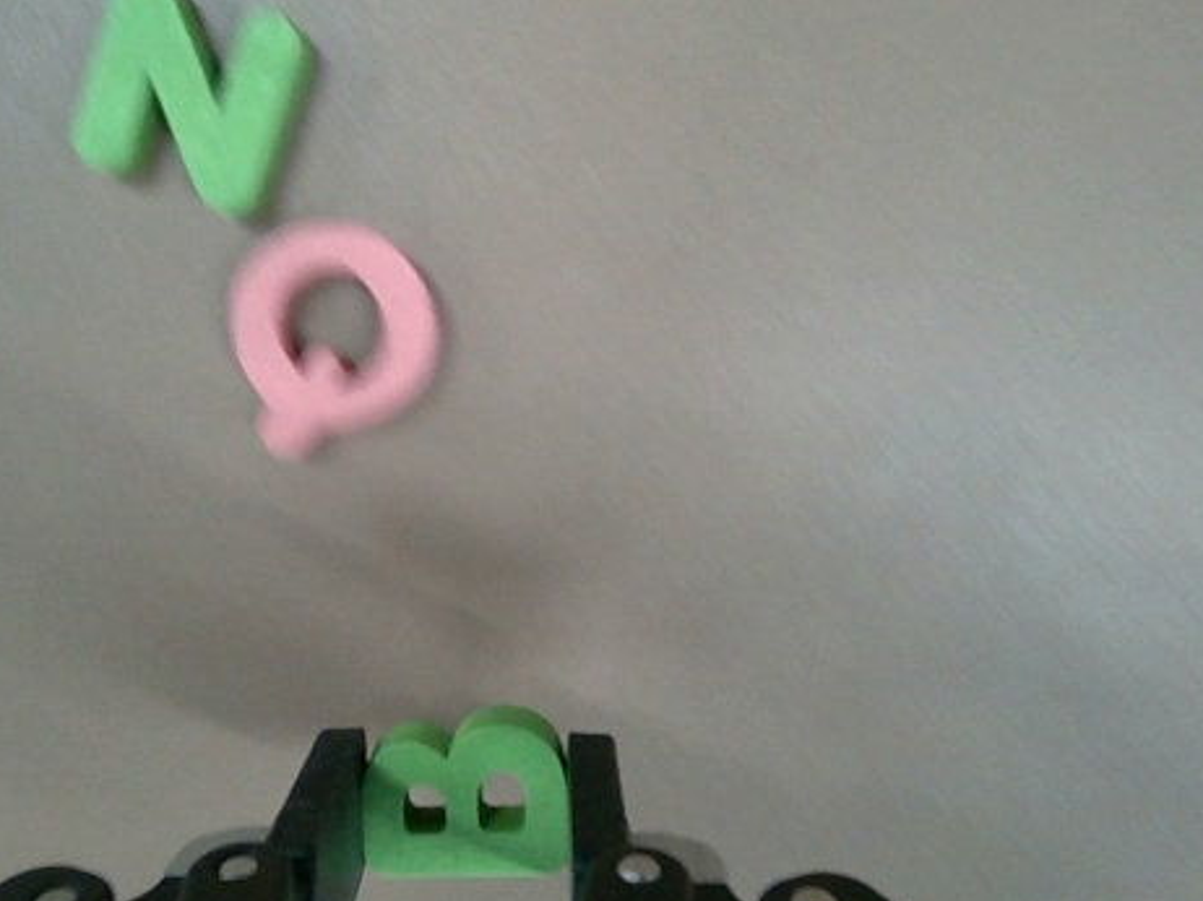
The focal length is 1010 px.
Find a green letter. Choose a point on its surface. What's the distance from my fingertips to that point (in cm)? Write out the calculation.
Where the fingertips would meet: pixel (463, 827), depth ≈ 16.4 cm
Green letter: pixel (233, 128), depth ≈ 15.7 cm
Ahead = object depth − fingertip depth = 15.7 − 16.4 = -0.7 cm
Right of the fingertips ≈ -3.6 cm
Down from the fingertips ≈ -11.2 cm
Straight-line distance = √(ahead² + right² + down²) = √((-0.7)² + (-3.6)² + (-11.2)²) = 11.8 cm
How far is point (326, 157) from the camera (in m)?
0.17
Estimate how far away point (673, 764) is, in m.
0.19
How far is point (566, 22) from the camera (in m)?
0.16
